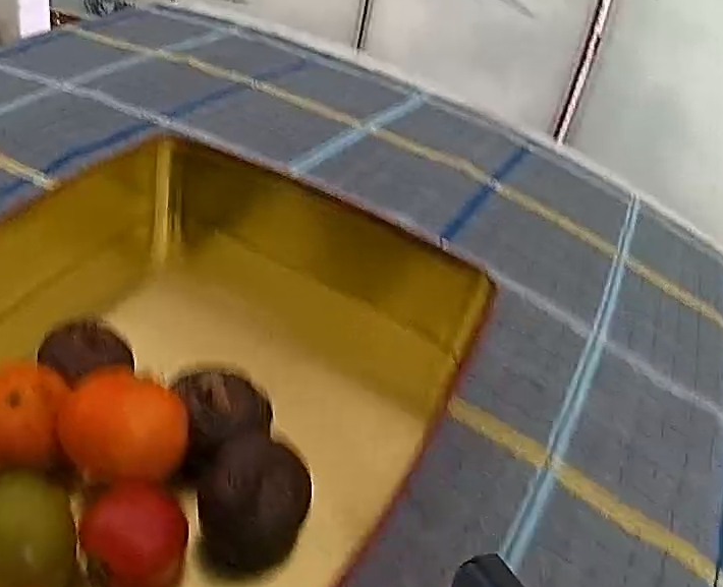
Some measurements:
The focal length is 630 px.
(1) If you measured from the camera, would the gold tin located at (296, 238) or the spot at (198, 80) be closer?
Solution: gold tin located at (296, 238)
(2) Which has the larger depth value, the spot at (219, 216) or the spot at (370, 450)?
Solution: spot at (219, 216)
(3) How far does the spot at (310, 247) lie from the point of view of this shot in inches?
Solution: 11.5
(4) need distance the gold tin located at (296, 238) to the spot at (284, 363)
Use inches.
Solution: 2.6
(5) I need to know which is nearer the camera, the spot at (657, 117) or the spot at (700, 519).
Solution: spot at (700, 519)
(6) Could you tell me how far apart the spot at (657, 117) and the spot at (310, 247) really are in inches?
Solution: 27.1
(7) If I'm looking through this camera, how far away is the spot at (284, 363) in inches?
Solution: 10.2
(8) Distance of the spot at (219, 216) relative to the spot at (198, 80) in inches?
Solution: 8.7
